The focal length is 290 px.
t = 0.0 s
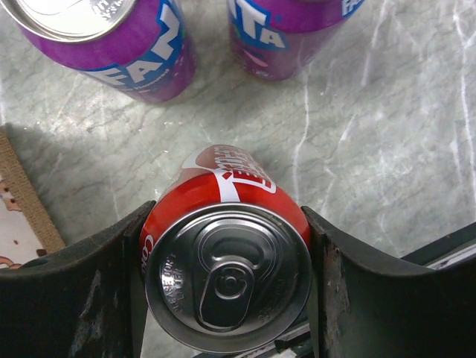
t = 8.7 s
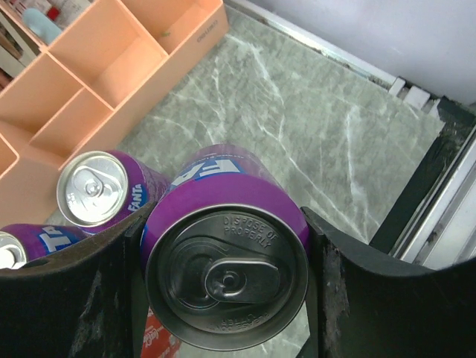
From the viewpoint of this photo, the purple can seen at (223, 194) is 101 millimetres away.
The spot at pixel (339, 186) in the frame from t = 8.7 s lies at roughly 296 millimetres from the camera.
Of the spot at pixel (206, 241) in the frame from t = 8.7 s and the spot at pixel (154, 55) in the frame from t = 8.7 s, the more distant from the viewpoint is the spot at pixel (154, 55) in the frame from t = 8.7 s.
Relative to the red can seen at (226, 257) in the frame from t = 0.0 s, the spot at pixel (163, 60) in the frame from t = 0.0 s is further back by 51 millimetres.
